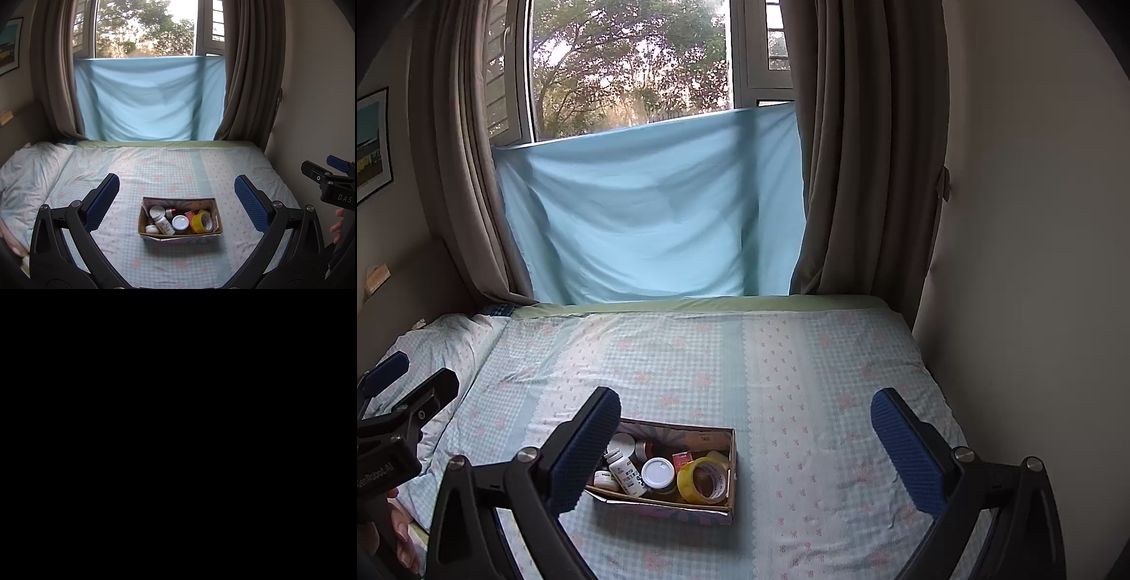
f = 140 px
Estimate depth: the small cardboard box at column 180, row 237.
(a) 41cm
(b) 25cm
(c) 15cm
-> (a)
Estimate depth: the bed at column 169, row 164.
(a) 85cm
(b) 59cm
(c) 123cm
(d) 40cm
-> (a)
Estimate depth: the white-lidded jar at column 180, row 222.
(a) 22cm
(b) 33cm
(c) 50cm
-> (c)
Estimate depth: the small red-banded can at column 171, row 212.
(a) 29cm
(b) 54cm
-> (b)
